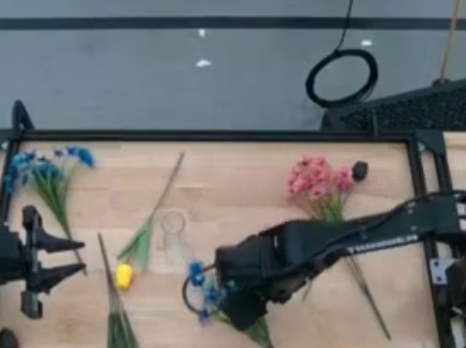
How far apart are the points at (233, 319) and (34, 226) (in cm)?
36.2
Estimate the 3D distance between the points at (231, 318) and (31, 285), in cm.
31.7
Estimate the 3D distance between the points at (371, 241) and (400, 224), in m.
0.041
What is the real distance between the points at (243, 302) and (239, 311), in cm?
1.5
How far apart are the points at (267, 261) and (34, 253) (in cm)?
38.4
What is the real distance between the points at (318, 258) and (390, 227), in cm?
9.7
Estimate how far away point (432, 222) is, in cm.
66.1
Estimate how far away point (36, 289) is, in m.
0.850
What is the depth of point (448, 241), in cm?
67.2
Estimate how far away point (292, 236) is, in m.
0.731
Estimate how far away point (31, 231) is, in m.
0.901
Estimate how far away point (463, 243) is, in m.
0.668
